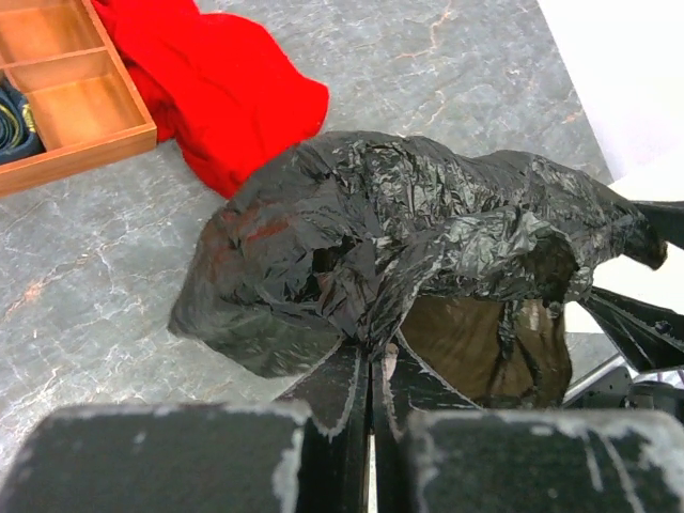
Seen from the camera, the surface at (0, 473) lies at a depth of 15.4 in.
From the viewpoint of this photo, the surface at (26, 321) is 16.5 in away.
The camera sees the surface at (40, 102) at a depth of 18.1 in.
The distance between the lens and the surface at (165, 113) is 18.6 in.
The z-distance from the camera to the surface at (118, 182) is 18.6 in.
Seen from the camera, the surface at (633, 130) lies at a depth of 29.4 in.
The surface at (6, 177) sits 16.0 in from the camera.
